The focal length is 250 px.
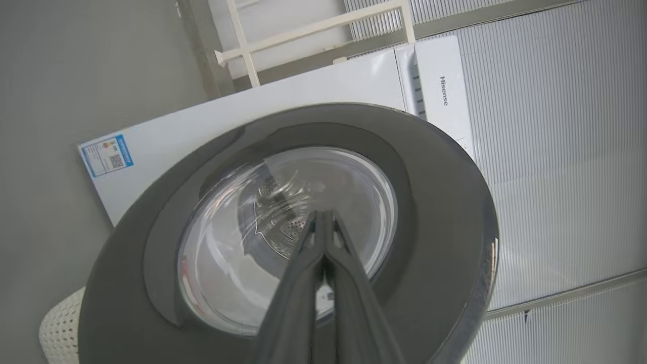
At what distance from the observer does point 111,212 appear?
1.852 ft

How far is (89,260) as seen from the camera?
51.4 centimetres
